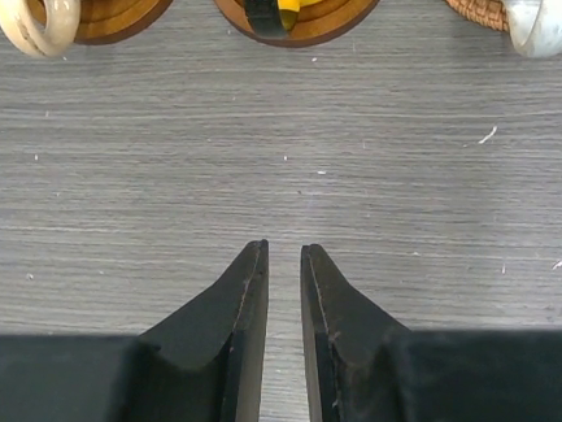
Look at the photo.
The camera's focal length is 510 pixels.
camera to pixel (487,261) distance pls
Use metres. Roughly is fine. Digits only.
0.25

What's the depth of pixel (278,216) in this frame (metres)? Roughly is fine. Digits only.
0.28

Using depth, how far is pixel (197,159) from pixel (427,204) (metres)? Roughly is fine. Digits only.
0.13

